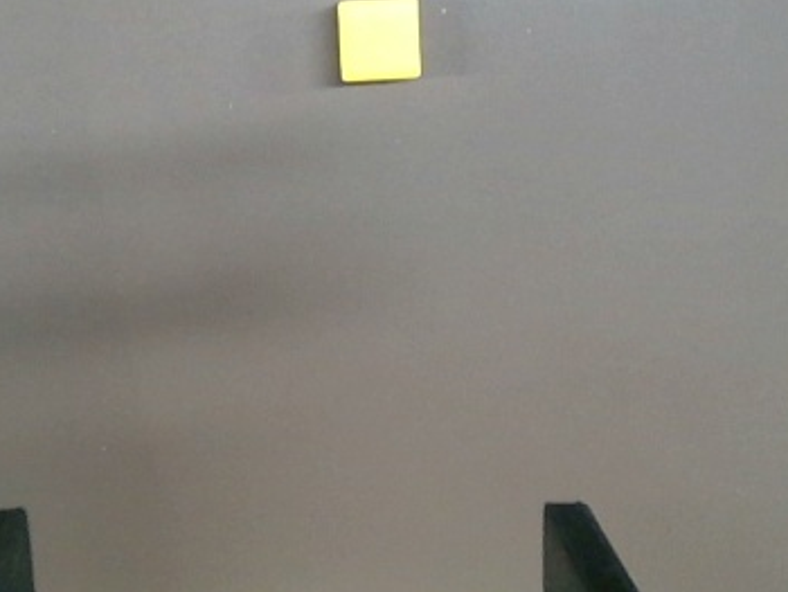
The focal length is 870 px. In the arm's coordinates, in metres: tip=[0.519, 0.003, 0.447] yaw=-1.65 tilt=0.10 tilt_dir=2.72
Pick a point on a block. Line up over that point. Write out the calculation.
Block: pixel (377, 28)
Going straight down, the gripper lands at: (344, 152)
Error right in the image ≈ 0.022 m
Error up in the image ≈ 0.084 m
Image right, in the arm's axes = (cos(yaw), sin(yaw)) = (cos(-1.65), sin(-1.65)) = (-0.079, -0.997)
Image up, in the arm's axes = (-sin(yaw), cos(yaw)) = (0.997, -0.079)
Move = error right * image right + error up * image up = 0.022 * (-0.079, -0.997) + 0.084 * (0.997, -0.079) = (0.082, -0.029) m
New position = tip + move = (0.519, 0.003) + (0.082, -0.029) = (0.601, -0.026) m
Length of the move = sqrt(0.082^2 + (-0.029)^2) = 0.087 m
Lined up before moving (within 0.02 m)? 0.087 >= 0.02, so no
